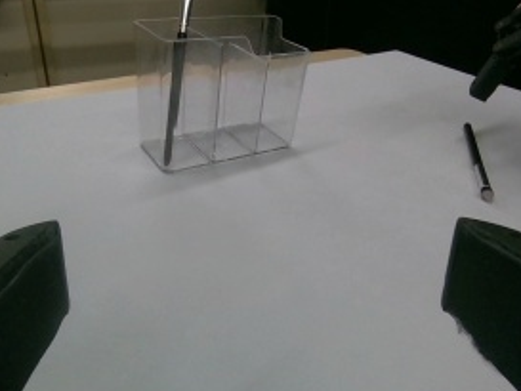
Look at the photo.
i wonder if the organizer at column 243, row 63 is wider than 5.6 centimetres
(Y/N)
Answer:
Y.
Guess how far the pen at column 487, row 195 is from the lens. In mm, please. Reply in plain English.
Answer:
The estimated depth of the pen at column 487, row 195 from the camera is 322 millimetres.
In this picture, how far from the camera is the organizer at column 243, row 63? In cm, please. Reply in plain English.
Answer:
The camera sees the organizer at column 243, row 63 at a depth of 30.0 centimetres.
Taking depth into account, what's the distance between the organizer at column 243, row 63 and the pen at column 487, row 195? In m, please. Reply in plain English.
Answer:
The segment joining the organizer at column 243, row 63 and the pen at column 487, row 195 has a length of 0.216 metres.
